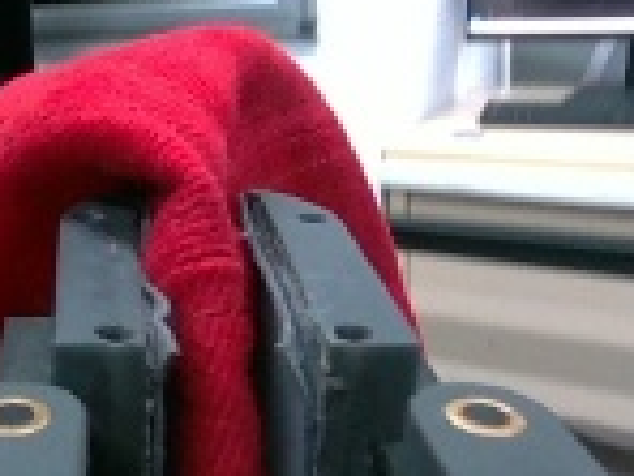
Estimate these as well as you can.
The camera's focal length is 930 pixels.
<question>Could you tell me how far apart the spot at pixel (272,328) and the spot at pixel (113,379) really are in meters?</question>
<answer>0.019 metres</answer>
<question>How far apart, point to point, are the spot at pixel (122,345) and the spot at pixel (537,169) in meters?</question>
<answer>1.381 metres</answer>
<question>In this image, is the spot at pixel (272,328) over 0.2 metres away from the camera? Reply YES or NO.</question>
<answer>NO</answer>
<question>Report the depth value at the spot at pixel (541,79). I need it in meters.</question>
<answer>1.946 metres</answer>
